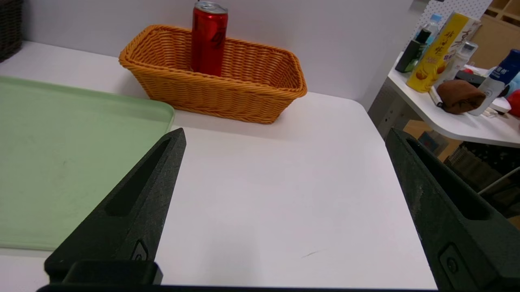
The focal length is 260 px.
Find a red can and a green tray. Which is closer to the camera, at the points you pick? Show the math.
Red can: pixel (209, 38), depth ≈ 42.2 cm
Green tray: pixel (57, 162), depth ≈ 32.1 cm
Comparison: 32.1 < 42.2
Closer to the camera: green tray
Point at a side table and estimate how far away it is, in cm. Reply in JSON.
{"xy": [447, 125], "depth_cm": 62.8}
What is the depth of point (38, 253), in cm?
24.4
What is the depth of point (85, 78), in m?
0.475
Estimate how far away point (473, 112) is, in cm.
71.3
